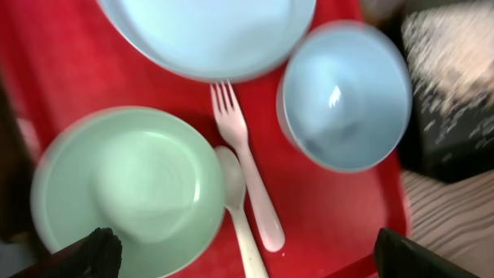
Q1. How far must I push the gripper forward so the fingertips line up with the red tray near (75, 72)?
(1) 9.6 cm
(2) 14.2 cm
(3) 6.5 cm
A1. (2) 14.2 cm

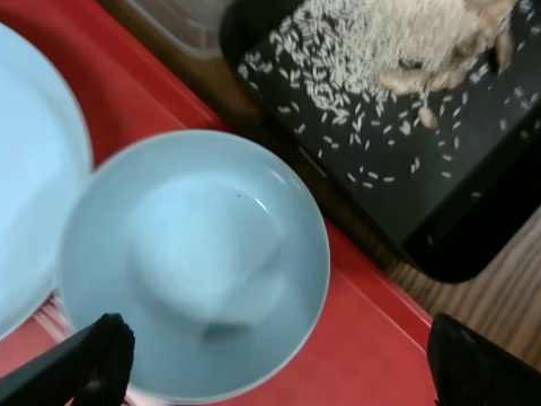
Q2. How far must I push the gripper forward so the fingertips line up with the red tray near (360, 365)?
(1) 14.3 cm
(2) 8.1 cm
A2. (2) 8.1 cm

